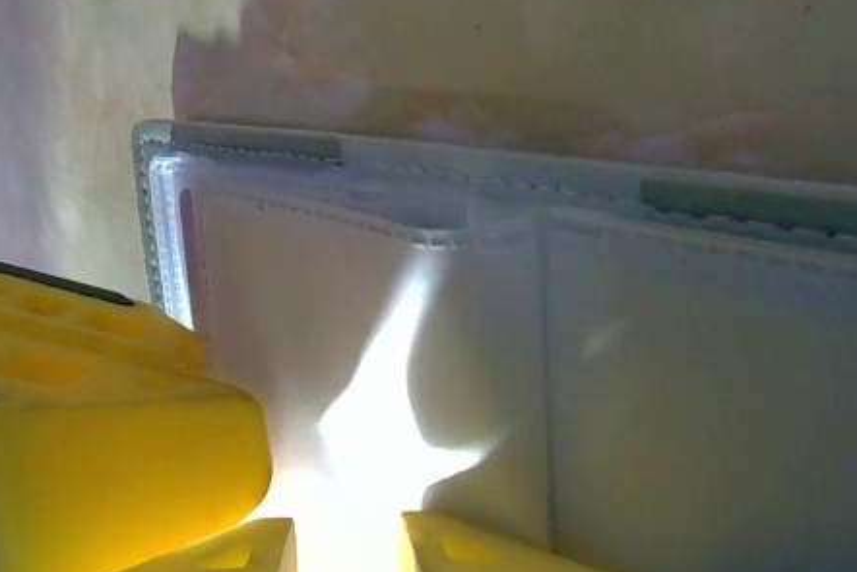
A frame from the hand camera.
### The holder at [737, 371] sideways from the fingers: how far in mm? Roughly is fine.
In the left-right direction, the holder at [737, 371] is displaced from the claw by 31 millimetres right.

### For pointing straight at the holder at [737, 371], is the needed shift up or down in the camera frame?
To point straight at the holder at [737, 371], the robot's hand shifts in its camera picture up.

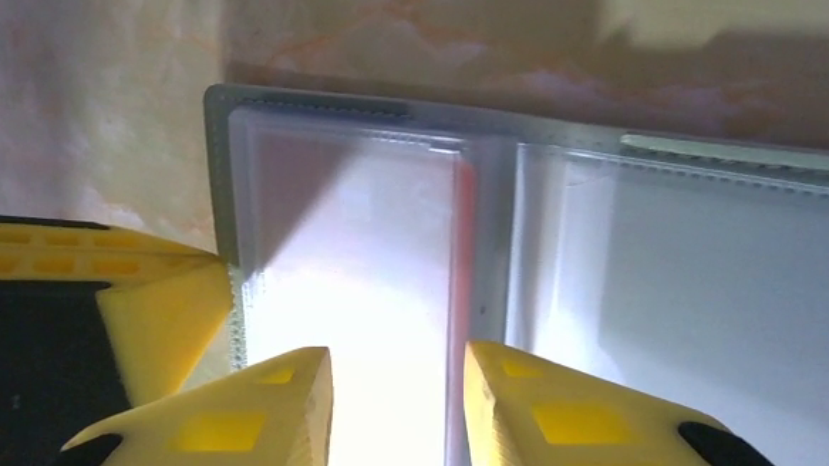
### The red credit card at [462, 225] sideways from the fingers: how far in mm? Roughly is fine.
In the left-right direction, the red credit card at [462, 225] is displaced from the claw by 13 millimetres right.

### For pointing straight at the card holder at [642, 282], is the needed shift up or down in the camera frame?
To point straight at the card holder at [642, 282], the robot's hand shifts in its camera picture up.

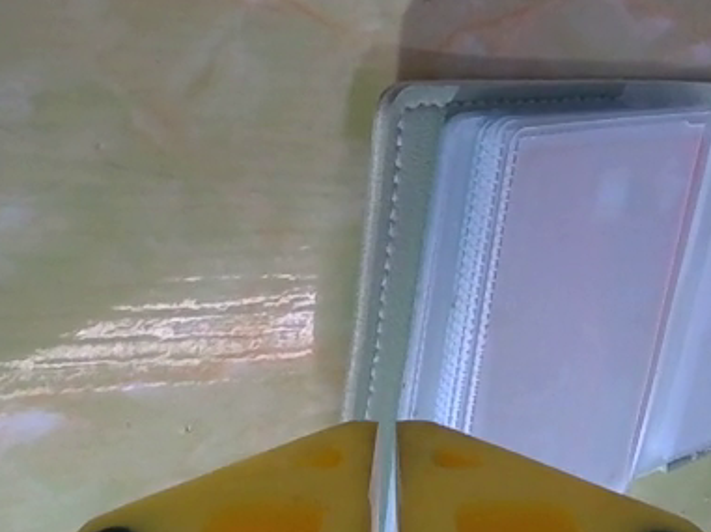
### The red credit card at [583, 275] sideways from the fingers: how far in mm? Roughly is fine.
In the left-right direction, the red credit card at [583, 275] is displaced from the claw by 37 millimetres right.

